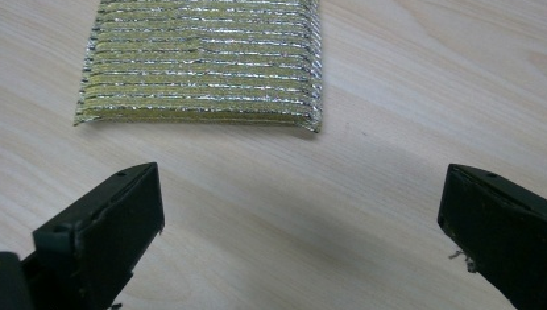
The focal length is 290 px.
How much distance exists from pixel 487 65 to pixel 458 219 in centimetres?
12.2

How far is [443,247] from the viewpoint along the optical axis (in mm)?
138

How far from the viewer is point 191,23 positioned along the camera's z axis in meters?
0.154

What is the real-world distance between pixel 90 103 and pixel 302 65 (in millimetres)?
110

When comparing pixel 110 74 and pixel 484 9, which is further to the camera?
pixel 484 9

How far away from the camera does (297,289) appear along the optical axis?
135 millimetres

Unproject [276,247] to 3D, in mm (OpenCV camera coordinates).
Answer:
(1, 45, 139)

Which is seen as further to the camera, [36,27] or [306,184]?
[36,27]

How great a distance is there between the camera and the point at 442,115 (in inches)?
6.00

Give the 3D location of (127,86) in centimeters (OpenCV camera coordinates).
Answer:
(-7.4, -3.5, 14.5)

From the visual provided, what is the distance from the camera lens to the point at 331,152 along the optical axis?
0.149 metres

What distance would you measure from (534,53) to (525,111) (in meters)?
0.036

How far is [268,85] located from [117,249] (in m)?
0.101

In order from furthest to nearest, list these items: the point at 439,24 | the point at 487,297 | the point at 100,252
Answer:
1. the point at 439,24
2. the point at 487,297
3. the point at 100,252

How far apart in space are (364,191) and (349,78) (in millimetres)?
63

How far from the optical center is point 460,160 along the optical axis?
0.482 feet

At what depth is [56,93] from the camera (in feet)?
0.528

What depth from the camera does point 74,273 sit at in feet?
0.187

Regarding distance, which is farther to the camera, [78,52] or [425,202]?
[78,52]

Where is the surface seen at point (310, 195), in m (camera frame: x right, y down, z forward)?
(0.019, 0.021, 0.145)

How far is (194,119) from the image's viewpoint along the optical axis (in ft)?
0.488

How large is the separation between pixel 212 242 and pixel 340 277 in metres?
0.064

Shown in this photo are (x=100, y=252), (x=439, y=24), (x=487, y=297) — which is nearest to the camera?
(x=100, y=252)
